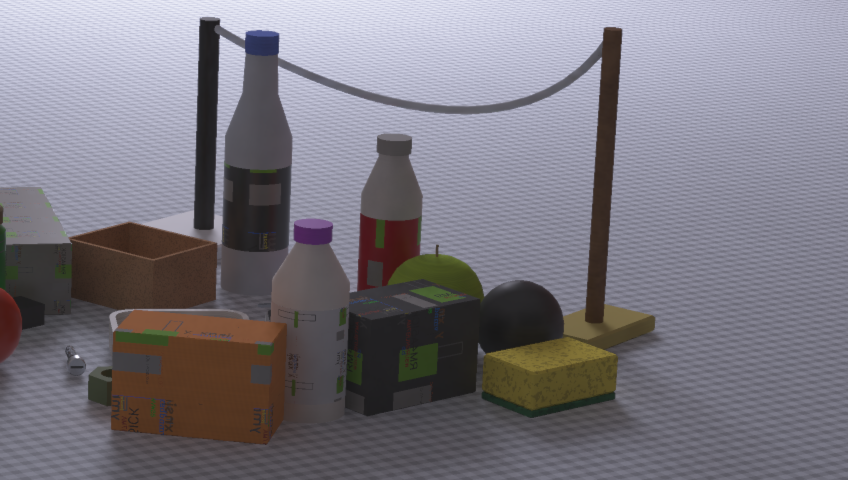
Q: From where this photo was taken, how far away is the bin at (142,268)? Roughly is fine. Answer in a sentence.
A: I'd estimate 8ft.
Q: From where this photo was taken, how far away is the bottle at (389,213)? Roughly is fine. Answer in a sentence.
A: I'd estimate 8ft.
Q: From where this photo was taken, how far away is the box at (410,346)? Roughly is fine. Answer in a sentence.
A: I'd estimate 7ft.
Q: From where this photo was taken, how far away is the point at (594,69)? Roughly is fine. Answer in a sentence.
A: I'd estimate 12ft.
Q: From where this photo was taken, how far away is the point at (595,56)? Roughly is fine. Answer in a sentence.
A: I'd estimate 8ft.
